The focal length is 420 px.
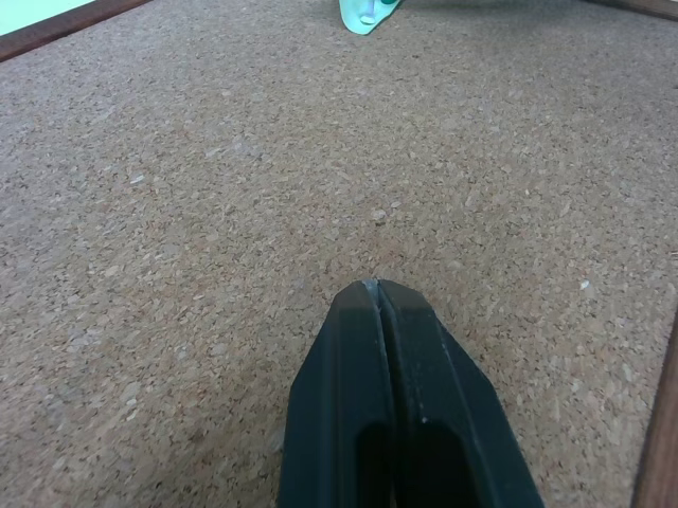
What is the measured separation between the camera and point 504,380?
3.66 inches

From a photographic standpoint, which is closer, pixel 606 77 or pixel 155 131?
pixel 155 131

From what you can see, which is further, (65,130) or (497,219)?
(65,130)

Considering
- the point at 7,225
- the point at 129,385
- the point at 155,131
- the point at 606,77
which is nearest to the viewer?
the point at 129,385

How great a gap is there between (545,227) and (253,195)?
3.44 inches

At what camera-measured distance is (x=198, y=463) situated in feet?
0.269

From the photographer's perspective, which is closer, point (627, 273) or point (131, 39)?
point (627, 273)

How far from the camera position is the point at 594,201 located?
12.8 centimetres

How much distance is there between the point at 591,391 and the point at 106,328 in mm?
114

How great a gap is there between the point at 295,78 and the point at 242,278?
99 millimetres

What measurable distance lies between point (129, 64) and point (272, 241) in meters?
0.122

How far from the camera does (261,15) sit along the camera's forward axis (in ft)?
0.675

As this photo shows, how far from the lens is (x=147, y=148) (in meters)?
0.141

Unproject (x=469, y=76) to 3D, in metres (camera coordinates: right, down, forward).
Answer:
(0.054, -0.075, 0.171)

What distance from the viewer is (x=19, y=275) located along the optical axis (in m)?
0.109

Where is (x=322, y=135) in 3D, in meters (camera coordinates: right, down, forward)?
(-0.006, -0.042, 0.146)

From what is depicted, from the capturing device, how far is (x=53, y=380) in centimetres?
9.2

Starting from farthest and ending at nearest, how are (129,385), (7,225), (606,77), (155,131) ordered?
(606,77)
(155,131)
(7,225)
(129,385)

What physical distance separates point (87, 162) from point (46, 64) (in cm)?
7.7

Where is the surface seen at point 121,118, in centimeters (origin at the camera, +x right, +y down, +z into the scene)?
(-8.1, -5.1, 15.2)

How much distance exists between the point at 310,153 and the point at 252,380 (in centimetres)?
7.9

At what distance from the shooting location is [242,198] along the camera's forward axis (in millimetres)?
127

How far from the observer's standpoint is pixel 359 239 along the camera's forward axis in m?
0.117
